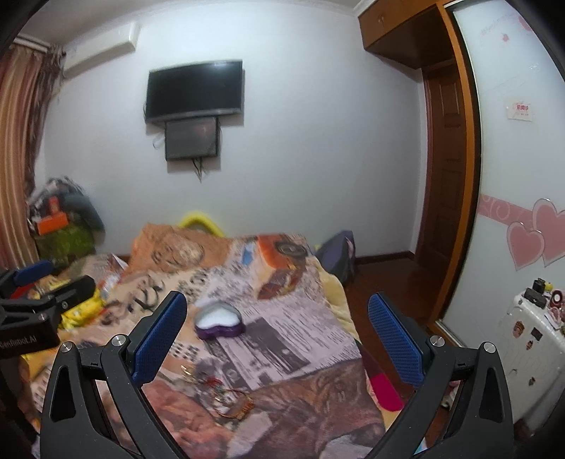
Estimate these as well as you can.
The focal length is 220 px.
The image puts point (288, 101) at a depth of 143 cm.
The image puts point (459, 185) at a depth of 129 cm.
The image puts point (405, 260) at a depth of 201 cm.
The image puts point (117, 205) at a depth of 144 cm.
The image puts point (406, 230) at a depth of 196 cm.
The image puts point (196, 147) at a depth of 137 cm.
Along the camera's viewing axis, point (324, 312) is 50 cm out.
